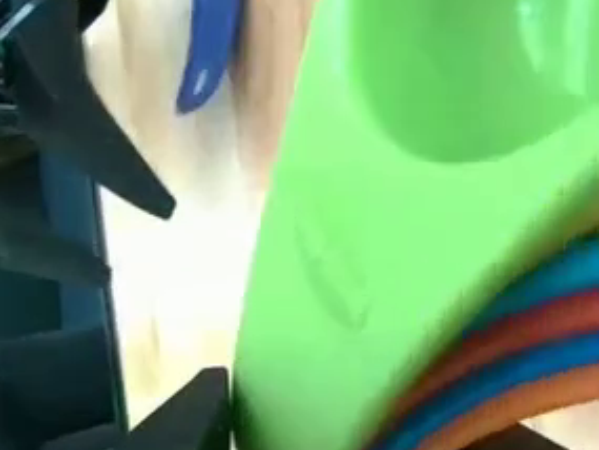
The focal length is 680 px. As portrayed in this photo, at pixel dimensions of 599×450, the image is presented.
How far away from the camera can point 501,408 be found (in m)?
0.073

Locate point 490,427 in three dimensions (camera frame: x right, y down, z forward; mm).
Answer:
(21, 23, 76)

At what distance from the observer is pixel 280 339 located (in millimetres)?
86

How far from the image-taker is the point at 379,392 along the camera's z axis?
7.0 cm

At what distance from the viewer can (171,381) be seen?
30.4cm

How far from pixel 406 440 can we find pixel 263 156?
0.534ft

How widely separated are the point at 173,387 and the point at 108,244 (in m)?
0.097

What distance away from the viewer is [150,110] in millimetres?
306

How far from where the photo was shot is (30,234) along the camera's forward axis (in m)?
0.210

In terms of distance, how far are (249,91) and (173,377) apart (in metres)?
0.136

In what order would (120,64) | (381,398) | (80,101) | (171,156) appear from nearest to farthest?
(381,398) < (80,101) < (171,156) < (120,64)

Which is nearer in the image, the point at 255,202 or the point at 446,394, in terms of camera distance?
the point at 446,394

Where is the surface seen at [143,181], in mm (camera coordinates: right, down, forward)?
(-54, -15, 236)

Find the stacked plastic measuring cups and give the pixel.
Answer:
(536, 209)

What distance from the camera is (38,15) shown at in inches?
8.69

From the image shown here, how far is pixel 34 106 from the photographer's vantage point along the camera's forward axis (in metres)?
0.230

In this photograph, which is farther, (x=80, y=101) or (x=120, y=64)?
(x=120, y=64)
